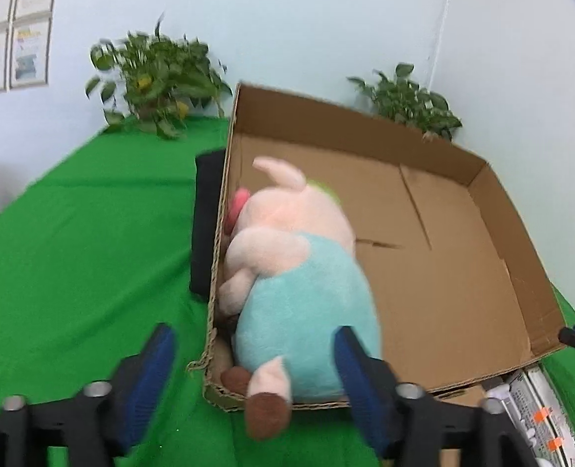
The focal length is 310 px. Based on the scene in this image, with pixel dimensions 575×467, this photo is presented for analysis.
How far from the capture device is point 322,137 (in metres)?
0.384

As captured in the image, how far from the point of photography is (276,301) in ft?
0.503

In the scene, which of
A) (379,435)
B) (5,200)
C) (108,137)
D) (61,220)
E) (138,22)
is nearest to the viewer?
(379,435)

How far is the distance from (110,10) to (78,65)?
0.898 ft

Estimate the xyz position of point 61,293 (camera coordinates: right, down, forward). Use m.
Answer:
(-0.229, 0.059, 0.244)

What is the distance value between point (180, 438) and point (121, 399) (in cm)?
14.3

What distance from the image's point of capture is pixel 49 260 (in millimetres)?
273

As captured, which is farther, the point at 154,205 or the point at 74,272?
the point at 154,205

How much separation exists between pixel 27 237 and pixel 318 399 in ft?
1.292

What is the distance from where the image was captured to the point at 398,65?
3.478 ft

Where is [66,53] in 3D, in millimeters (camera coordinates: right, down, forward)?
(-906, -796, 876)

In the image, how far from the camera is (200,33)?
946mm

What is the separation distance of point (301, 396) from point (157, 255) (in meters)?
0.257

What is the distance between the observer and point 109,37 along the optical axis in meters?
0.889

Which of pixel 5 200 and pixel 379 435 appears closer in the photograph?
pixel 379 435

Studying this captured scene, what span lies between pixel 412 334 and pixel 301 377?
0.490 feet

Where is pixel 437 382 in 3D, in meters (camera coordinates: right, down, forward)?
(0.134, 0.126, 0.219)

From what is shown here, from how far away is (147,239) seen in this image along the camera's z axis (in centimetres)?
35.5

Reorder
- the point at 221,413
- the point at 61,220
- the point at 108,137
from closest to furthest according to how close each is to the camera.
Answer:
1. the point at 221,413
2. the point at 61,220
3. the point at 108,137

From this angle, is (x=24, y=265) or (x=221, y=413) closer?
(x=221, y=413)

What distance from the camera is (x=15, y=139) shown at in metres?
1.000

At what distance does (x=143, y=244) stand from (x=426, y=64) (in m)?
1.300

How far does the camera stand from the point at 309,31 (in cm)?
98.3
